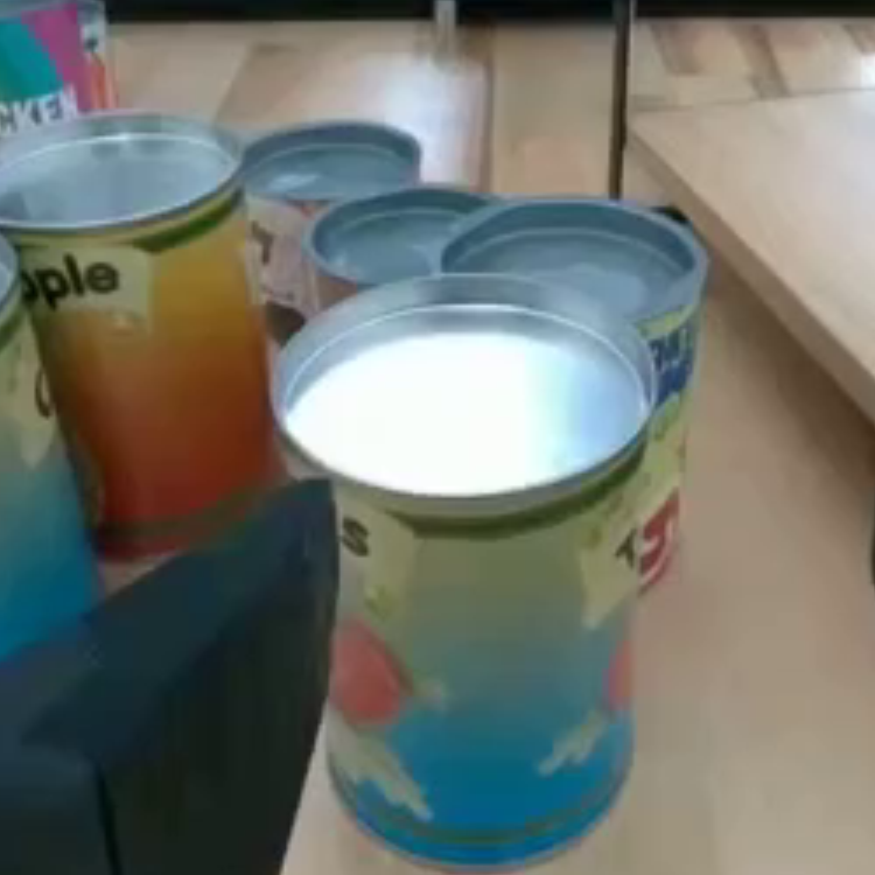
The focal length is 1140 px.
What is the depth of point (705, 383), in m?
0.361
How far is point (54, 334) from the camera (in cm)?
26.4
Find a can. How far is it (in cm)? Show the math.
Location: (467, 383)
Endpoints: (463, 278), (463, 866)
Span in the image = 866 - 278 = 588 px
Real span ≈ 11.5 cm
Depth = focal length × real span / span in the image = 1140 × 11.5 / 588 = 22.3 cm
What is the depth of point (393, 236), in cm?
34.0
